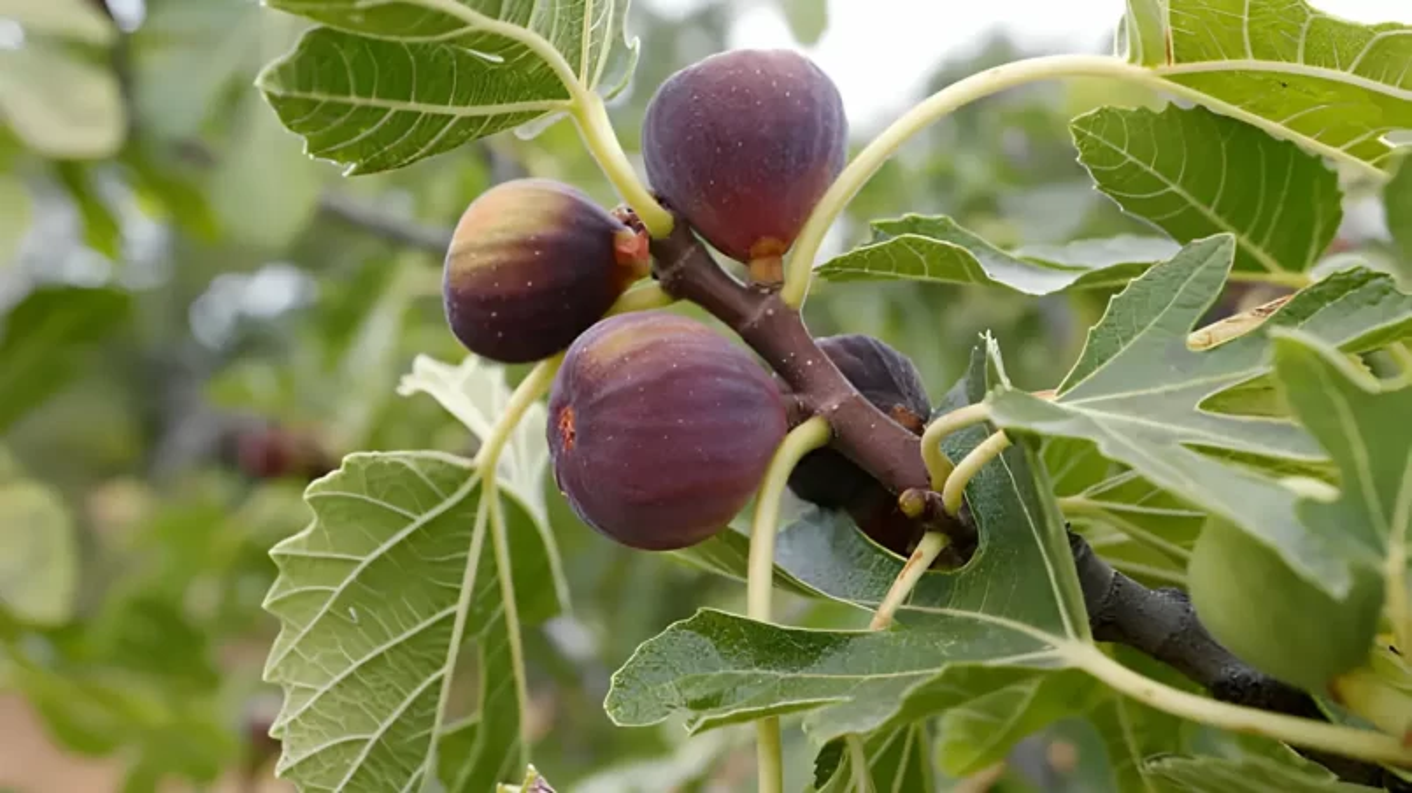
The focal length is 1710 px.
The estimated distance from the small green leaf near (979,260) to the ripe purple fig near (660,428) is 8.9 centimetres.
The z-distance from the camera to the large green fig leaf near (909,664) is 29.4 centimetres.
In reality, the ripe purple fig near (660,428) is 4.6 centimetres wide.
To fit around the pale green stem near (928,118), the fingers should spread 0.4 centimetres.
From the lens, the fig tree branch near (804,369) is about 34.3 centimetres away.
